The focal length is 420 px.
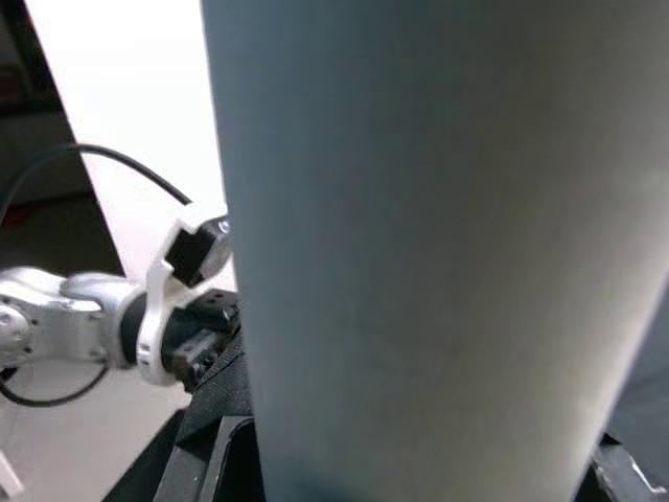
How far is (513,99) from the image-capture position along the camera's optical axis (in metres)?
0.04

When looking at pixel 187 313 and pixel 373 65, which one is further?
pixel 187 313

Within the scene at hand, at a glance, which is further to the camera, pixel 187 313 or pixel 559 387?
pixel 187 313

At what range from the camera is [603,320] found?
5.1 centimetres

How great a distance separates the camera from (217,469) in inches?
2.43

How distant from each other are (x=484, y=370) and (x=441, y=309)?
0.01 metres

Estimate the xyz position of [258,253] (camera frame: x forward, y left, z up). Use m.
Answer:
(0.054, 0.010, -0.001)

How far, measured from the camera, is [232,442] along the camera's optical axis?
65 millimetres

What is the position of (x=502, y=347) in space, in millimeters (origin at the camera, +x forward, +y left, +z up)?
(51, -20, -12)

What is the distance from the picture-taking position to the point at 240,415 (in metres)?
0.07

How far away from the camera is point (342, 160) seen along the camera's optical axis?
0.147ft

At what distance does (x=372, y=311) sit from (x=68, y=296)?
0.33 meters

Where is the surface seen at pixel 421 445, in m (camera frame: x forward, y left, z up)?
(0.057, -0.012, -0.027)

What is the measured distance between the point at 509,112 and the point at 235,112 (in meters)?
0.03

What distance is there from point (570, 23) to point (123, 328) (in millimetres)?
320

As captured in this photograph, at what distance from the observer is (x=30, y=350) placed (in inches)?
12.23

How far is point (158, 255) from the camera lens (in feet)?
0.83

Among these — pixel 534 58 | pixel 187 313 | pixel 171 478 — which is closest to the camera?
pixel 534 58

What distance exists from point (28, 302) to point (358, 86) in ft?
1.12

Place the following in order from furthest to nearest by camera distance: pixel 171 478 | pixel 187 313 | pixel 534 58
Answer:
pixel 187 313
pixel 171 478
pixel 534 58

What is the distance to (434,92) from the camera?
4.1cm

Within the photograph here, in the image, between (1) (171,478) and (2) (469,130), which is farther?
(1) (171,478)

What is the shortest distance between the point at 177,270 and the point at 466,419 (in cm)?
22.8
